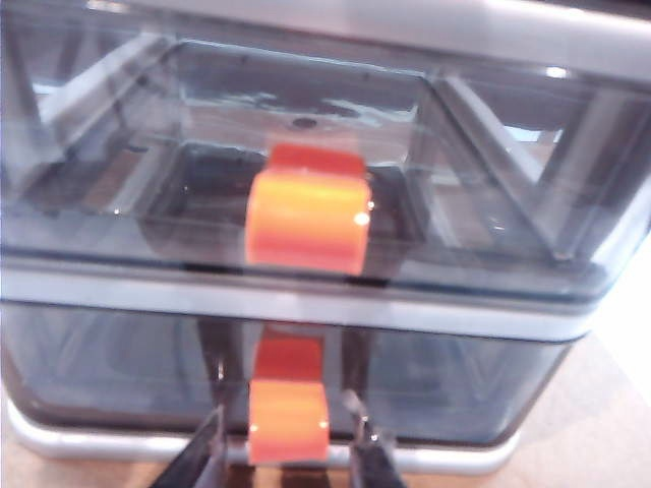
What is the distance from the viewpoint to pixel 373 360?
10.3 cm

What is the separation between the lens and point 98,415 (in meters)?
0.110

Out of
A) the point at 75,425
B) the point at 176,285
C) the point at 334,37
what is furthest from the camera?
the point at 75,425

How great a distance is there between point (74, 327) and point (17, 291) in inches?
0.50

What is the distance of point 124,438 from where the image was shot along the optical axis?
114 mm

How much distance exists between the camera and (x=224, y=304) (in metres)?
0.090

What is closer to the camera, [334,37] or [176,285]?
[334,37]

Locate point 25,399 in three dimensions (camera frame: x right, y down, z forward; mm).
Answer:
(-71, 35, 106)

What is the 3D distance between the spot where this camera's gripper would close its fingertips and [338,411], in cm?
2.1

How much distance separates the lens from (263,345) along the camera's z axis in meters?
0.097

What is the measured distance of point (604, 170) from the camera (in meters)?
0.086

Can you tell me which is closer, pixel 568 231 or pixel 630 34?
pixel 630 34

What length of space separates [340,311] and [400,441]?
2.01 inches

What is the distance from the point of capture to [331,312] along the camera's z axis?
3.65 inches

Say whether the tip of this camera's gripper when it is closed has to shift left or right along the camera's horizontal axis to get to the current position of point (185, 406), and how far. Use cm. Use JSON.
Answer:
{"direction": "left", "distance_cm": 2.6}

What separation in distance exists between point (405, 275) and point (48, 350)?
7.6 cm

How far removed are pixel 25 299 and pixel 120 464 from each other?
53 mm

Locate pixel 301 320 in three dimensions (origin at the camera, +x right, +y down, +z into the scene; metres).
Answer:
(-0.007, 0.015, 0.093)

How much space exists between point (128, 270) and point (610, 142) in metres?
0.090

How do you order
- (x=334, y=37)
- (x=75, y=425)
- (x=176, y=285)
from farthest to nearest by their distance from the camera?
(x=75, y=425), (x=176, y=285), (x=334, y=37)

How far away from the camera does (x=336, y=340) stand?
0.324 ft

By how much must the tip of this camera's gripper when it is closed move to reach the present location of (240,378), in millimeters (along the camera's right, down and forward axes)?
(-12, -8, 9)

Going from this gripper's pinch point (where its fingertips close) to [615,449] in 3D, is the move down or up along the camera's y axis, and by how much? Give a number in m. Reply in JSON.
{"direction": "down", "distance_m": 0.024}

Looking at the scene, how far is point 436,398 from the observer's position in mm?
114

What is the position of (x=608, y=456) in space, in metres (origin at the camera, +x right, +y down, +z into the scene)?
(0.082, 0.063, 0.138)

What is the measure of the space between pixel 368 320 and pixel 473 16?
58mm
